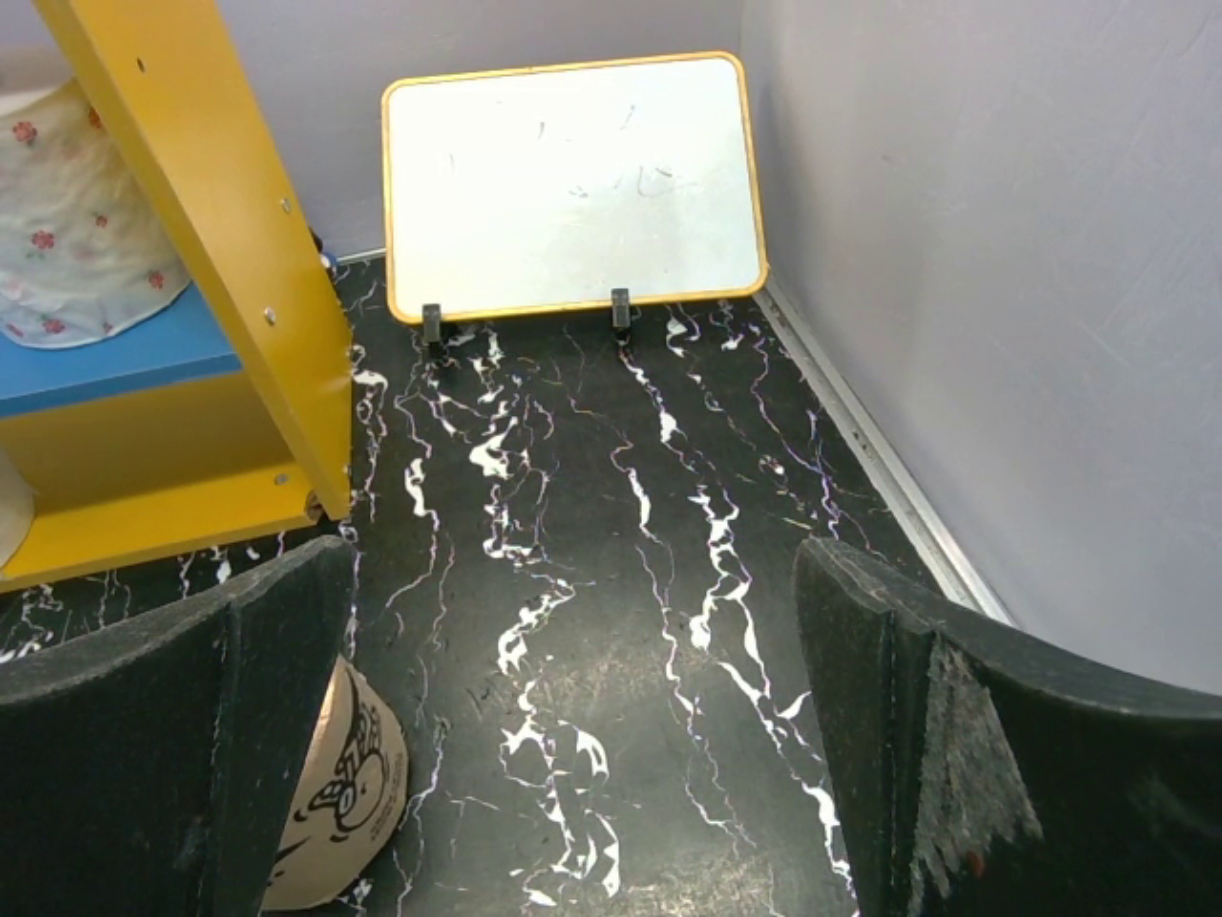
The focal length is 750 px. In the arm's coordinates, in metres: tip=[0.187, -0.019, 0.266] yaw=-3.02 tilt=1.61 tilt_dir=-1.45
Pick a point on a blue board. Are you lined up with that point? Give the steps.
Blue board: at (180, 344)
Spot straight below the gripper: (637, 879)
Offset right in the picture: about -0.225 m
Offset up in the picture: about 0.227 m
Picture right, in the arm's axes = (cos(yaw), sin(yaw)) = (cos(-3.02), sin(-3.02)) = (-0.993, -0.121)
Picture up, in the arm's axes = (-sin(yaw), cos(yaw)) = (0.121, -0.993)
Move = offset right * picture right + offset up * picture up = -0.225 * (-0.993, -0.121) + 0.227 * (0.121, -0.993) = (0.251, -0.198) m
New position = tip + move = (0.187, -0.019) + (0.251, -0.198) = (0.438, -0.217) m
Distance to move = sqrt(0.251^2 + (-0.198)^2) = 0.320 m
Lined up (within 0.02 m)? 0.320 >= 0.02, so no
